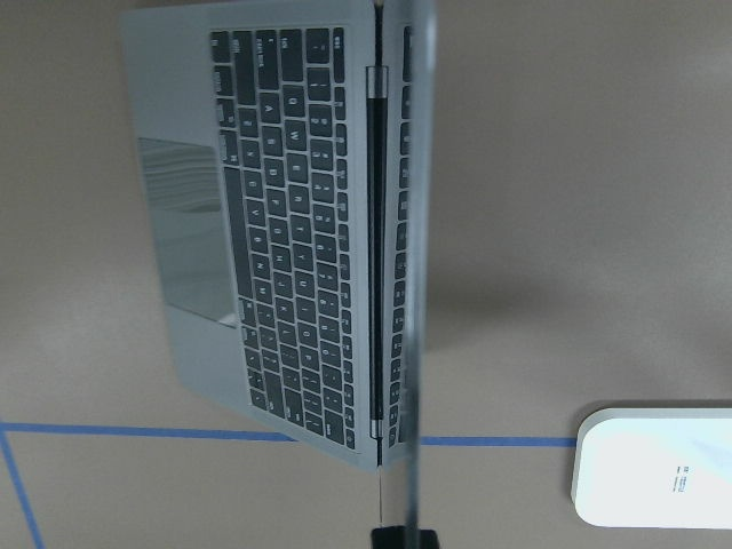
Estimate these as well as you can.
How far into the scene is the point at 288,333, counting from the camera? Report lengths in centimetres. 38.2 cm
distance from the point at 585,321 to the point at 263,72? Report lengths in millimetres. 304 mm
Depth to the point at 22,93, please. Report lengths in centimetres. 40.8 cm
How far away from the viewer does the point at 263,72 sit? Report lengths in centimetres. 31.5 cm
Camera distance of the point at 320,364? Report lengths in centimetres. 37.4 cm
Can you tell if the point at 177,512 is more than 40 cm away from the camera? yes
